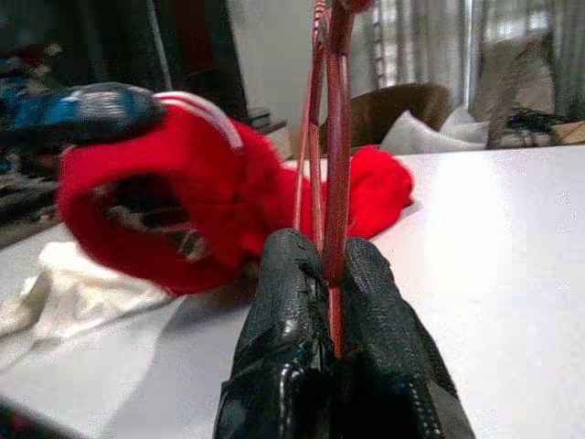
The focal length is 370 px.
(1) Which is nearer to the camera, would you say: point (159, 394) or point (413, 311)?
Solution: Point (413, 311)
(2) Kindly provide the distance between point (413, 311) and point (92, 425).
Solution: ~275 mm
(3) Give me the range from the camera to point (92, 425).
Solution: ~256 mm
(4) Depth estimate for point (476, 246), please.
Solution: ~378 mm
(5) i need the depth for point (490, 134)
Solution: ~1262 mm
